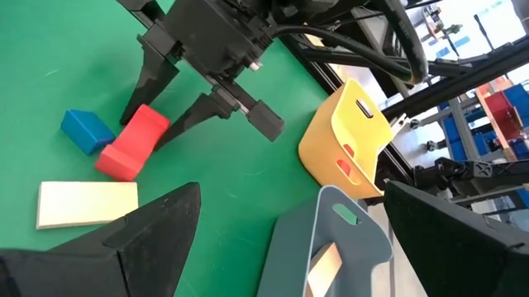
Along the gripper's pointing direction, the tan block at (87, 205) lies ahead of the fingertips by 3 inches.
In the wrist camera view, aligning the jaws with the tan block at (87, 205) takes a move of 5 inches to the left and 2 inches down.
